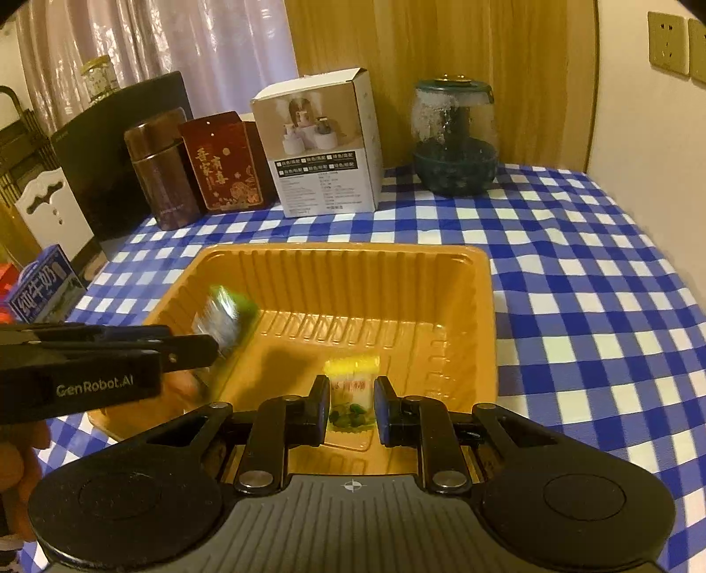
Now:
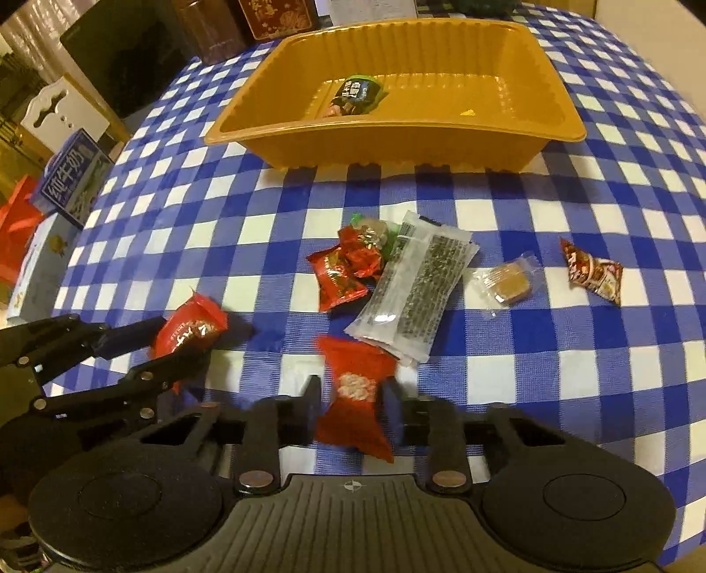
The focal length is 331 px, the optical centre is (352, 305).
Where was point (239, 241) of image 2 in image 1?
hidden
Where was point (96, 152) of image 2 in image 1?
[69, 274]
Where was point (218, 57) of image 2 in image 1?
[170, 223]
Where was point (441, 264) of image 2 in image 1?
out of view
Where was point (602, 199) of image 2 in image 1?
hidden
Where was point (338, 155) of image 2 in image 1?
hidden
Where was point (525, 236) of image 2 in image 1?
out of view
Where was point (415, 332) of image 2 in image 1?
out of view
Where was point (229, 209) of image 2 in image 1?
hidden
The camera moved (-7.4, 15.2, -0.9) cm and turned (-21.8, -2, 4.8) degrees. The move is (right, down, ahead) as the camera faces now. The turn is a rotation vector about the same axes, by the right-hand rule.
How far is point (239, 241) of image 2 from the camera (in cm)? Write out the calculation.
Match in image 1: hidden, so can't triangulate
Depth ≈ 24.6 cm
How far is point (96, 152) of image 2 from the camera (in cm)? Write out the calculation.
Match in image 1: (69, 274)
Lens distortion: too large to triangulate
Depth ≈ 63.2 cm
